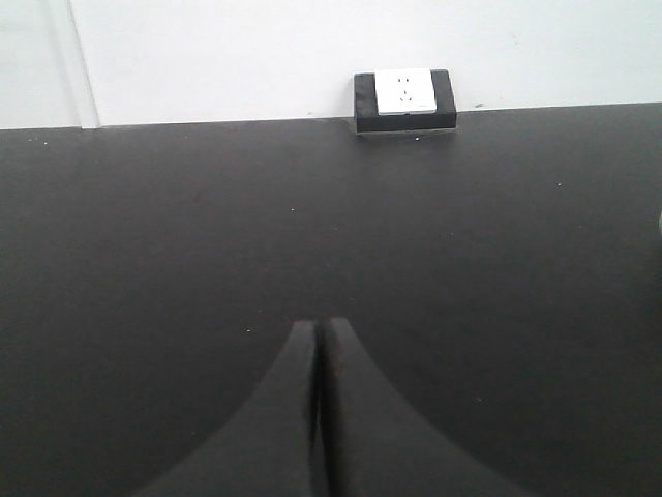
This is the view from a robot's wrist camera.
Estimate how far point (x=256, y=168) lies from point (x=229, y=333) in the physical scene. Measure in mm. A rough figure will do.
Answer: 324
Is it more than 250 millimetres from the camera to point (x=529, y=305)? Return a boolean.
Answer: true
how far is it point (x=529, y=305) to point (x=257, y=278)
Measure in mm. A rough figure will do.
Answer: 215
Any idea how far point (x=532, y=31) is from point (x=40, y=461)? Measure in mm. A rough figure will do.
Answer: 800
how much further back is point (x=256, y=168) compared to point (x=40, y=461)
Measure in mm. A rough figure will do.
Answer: 373
